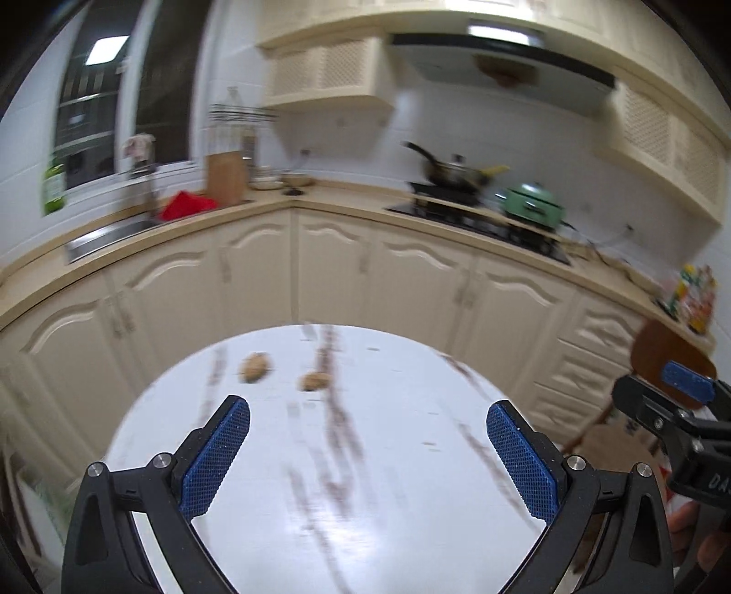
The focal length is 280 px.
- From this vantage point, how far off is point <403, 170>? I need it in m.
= 1.54
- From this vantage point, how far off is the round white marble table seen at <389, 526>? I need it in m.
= 0.23
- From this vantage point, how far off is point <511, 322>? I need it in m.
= 1.06
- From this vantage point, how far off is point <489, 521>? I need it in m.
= 0.22
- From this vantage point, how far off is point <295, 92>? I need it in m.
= 1.26
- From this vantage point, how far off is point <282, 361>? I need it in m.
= 0.42
